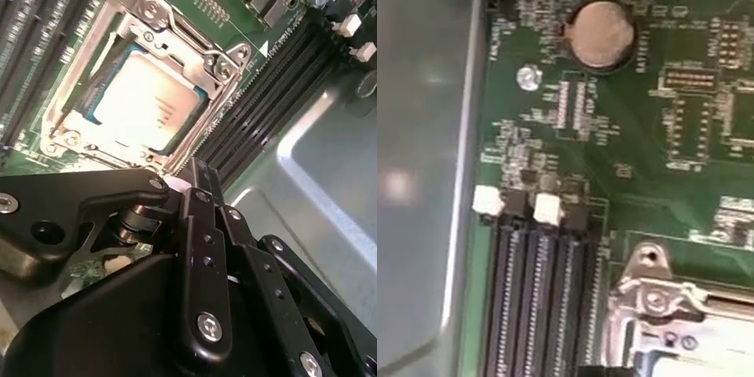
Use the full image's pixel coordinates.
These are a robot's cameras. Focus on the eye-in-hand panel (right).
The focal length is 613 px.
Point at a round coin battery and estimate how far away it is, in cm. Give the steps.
Position in the image: (601, 34)
Endpoints: (576, 59), (627, 8)
Size in the image = sqrt((627 - 576)^2 + (59 - 8)^2) = 72 px
True size: about 2.1 cm
Depth = focal length * true size / size in the image = 613 * 2.1 / 72 = 17.9 cm
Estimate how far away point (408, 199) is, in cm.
17.9
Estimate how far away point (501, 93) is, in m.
0.20
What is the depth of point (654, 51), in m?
0.18
